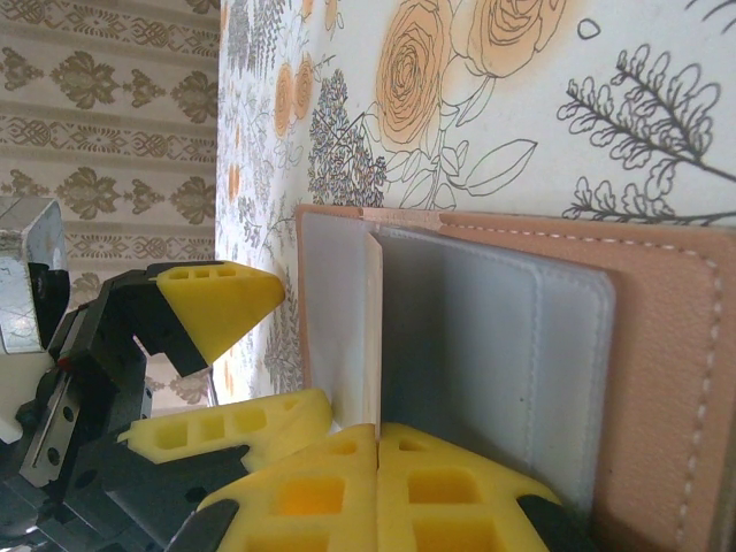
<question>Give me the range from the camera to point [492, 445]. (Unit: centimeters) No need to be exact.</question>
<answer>I'd say 9 cm.</answer>
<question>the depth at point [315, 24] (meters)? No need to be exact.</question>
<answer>0.19 m or so.</answer>
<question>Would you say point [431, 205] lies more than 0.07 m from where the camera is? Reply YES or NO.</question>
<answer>YES</answer>
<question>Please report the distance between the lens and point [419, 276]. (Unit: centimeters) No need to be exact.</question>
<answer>I'd say 11 cm.</answer>
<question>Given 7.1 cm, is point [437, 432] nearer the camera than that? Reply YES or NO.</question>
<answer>NO</answer>
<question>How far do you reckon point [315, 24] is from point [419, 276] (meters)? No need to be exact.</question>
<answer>The distance is about 0.14 m.</answer>
